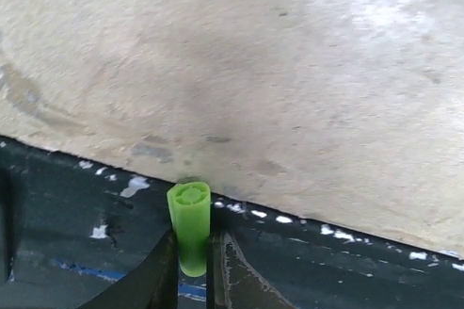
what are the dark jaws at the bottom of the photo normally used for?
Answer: gripping and picking things up
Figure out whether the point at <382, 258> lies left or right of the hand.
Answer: Right.
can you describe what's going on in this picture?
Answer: a dark gripper at the bottom edge is holding or touching a small bright green piece that looks like a cap. behind it is a worn, speckled beige surface next to a dark, scuffed area with chipped white spots along the border.
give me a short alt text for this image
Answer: gripper at a small green piece over a worn surface
